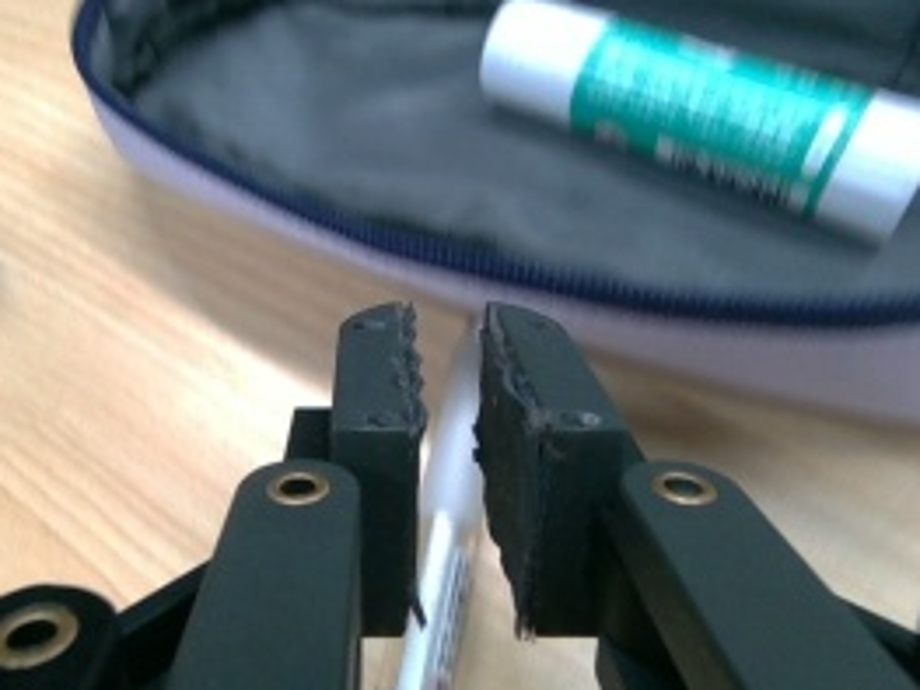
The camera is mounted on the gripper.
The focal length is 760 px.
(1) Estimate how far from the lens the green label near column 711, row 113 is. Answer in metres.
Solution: Roughly 0.156 metres.
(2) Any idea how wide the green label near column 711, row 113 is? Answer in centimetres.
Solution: I'd estimate 2.5 centimetres.
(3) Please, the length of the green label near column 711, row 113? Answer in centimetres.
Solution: 5.5 centimetres, roughly.
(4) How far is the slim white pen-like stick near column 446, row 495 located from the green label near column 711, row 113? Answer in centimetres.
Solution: About 9.5 centimetres apart.
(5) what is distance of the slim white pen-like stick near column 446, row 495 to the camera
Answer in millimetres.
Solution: 138 millimetres, roughly.
